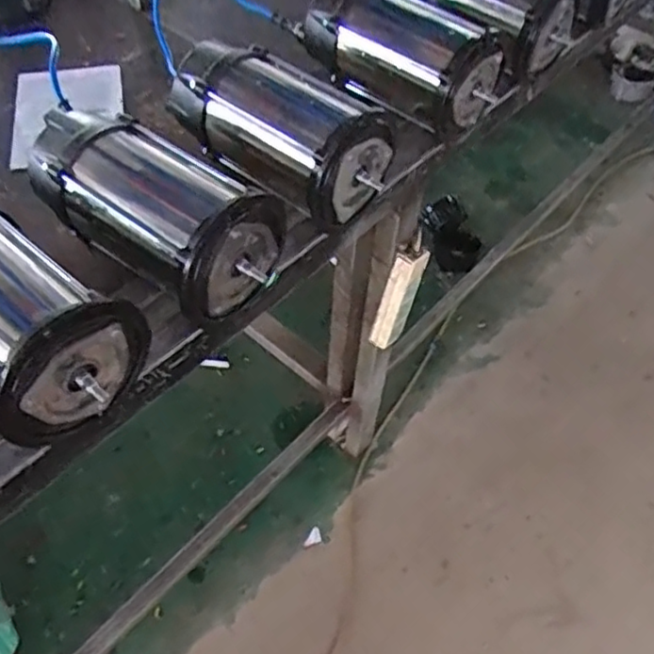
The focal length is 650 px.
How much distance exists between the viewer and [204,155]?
81.9 cm

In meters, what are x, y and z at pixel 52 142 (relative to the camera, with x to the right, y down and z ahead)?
(-0.274, -0.184, 0.650)

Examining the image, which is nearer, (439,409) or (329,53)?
(329,53)

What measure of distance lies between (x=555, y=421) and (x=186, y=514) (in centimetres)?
90.0

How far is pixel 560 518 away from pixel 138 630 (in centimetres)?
89.5

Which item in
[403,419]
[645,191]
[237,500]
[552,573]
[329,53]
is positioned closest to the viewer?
[329,53]

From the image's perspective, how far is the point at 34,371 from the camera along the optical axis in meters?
0.497

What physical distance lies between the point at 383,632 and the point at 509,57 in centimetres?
102.5

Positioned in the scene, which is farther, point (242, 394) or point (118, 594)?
point (242, 394)

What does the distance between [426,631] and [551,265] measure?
3.557ft

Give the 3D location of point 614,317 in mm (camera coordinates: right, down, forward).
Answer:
(790, -27, 1790)

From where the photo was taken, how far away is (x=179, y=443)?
4.783 ft

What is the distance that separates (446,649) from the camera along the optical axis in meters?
1.233

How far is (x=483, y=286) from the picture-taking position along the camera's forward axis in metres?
1.808

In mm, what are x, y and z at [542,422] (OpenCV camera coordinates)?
(525, 233, 1591)

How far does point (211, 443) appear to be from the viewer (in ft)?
4.829

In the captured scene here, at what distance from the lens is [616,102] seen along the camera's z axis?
7.932ft

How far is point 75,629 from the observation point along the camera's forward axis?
1213 mm

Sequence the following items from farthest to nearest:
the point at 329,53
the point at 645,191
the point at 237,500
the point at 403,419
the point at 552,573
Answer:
the point at 645,191 > the point at 403,419 > the point at 552,573 > the point at 237,500 > the point at 329,53

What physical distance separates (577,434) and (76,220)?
1.301 m

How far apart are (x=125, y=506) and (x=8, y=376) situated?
0.958 m

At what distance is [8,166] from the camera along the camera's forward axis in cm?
81.4

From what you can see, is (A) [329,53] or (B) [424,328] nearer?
(A) [329,53]
